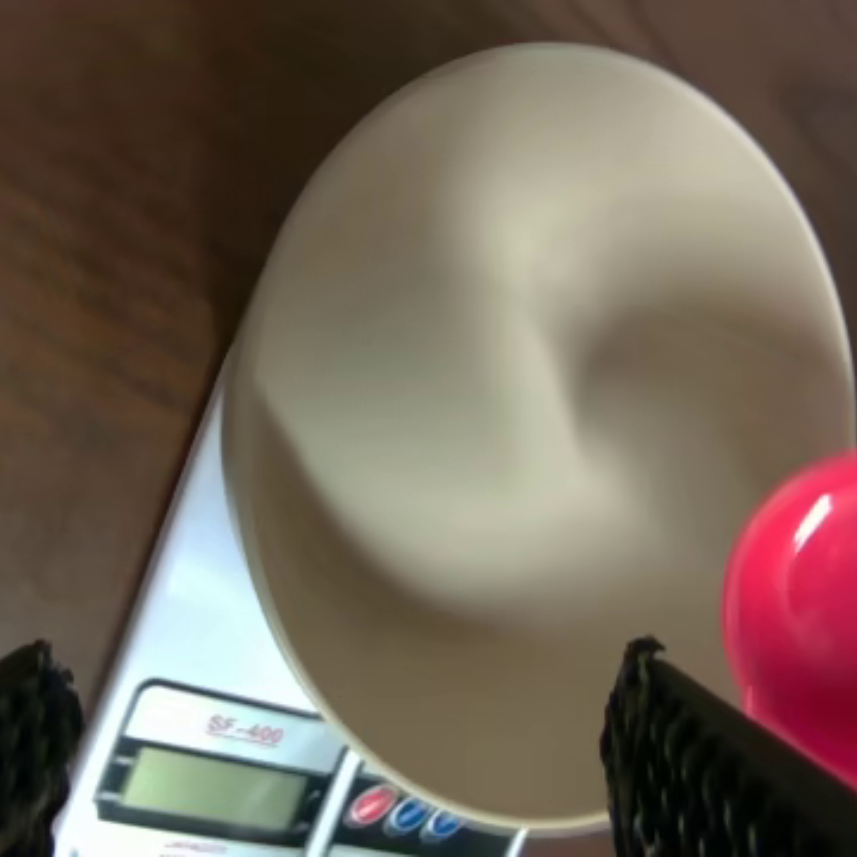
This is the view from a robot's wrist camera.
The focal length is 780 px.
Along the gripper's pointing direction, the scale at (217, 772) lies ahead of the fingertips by 8.1 cm.
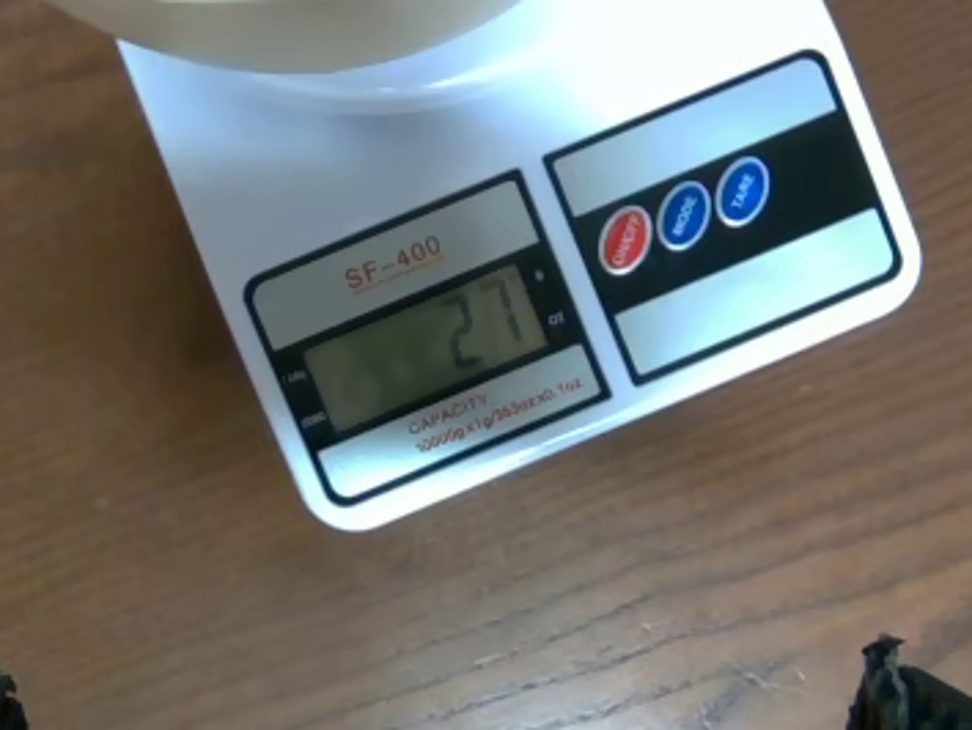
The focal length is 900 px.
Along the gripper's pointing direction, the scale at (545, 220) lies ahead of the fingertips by 12.5 cm.
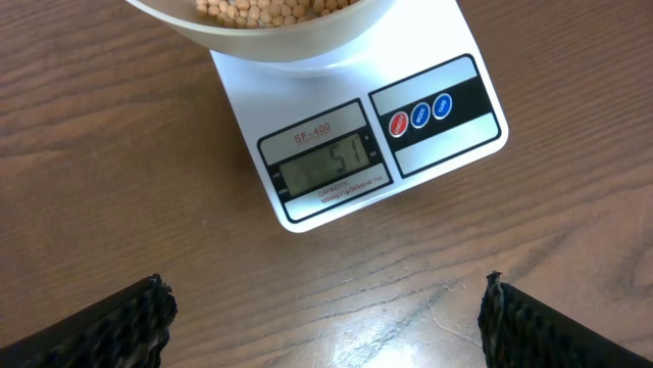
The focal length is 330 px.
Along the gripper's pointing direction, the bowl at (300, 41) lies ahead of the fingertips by 7.2 cm.
